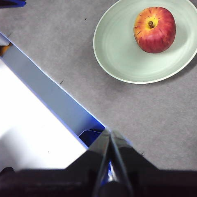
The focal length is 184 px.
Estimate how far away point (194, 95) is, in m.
0.31
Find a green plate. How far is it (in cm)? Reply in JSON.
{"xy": [117, 49], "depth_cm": 37.4}
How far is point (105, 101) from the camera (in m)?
0.35
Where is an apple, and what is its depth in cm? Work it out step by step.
Pixel: (154, 29)
Opposite edges: (133, 30), (175, 30)
Size in the image = 175 − 133 = 42 px
Physical size ≈ 6.6 cm
Depth = focal length × physical size ÷ size in the image = 184 × 6.6 ÷ 42 = 28.9 cm
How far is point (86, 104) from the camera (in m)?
0.36
